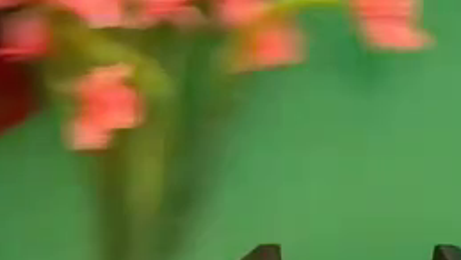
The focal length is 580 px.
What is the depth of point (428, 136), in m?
0.254
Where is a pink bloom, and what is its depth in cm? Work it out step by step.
Location: (109, 100)
Endpoints: (106, 66), (106, 146)
Size in pixels = 146 - 66 = 80 px
Physical size: about 3.6 cm
Depth = focal length * physical size / size in pixels = 580 * 3.6 / 80 = 26.1 cm
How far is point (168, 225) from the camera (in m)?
0.256
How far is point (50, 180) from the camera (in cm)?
26.2
